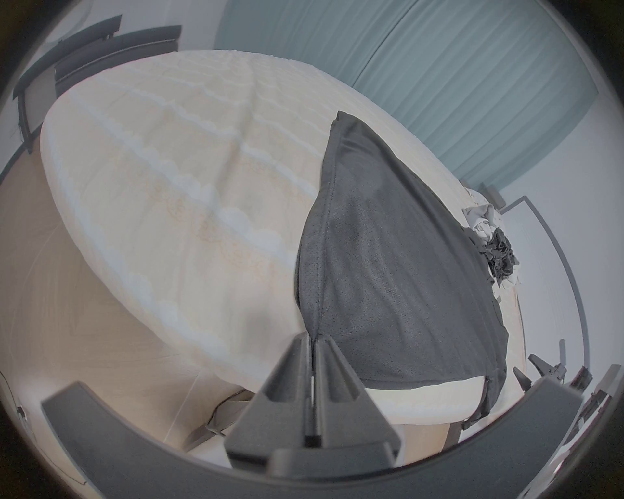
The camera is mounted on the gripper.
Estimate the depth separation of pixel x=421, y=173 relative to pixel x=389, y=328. 28.3 centimetres
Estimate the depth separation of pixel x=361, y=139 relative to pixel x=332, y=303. 15.2 centimetres
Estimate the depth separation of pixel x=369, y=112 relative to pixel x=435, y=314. 35.9 centimetres
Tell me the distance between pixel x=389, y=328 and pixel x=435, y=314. 8.6 centimetres
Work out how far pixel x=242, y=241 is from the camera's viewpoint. 10.8 centimetres
